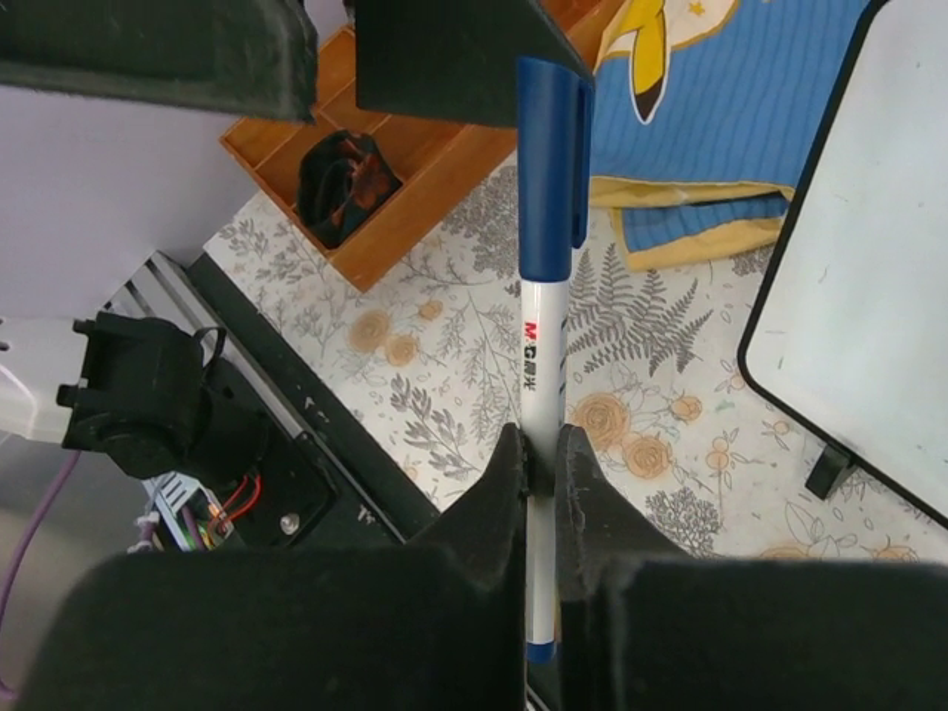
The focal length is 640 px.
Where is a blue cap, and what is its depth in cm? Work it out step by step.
Location: (556, 92)
Edge pixels: (555, 64), (555, 282)
Apparent size = 282 - 64 = 218 px
Actual size ≈ 4.0 cm
Distance from the camera = focal length × actual size / apparent size = 640 × 4.0 / 218 = 11.7 cm
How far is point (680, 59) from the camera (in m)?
0.517
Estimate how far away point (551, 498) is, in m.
0.098
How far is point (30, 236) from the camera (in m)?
0.586
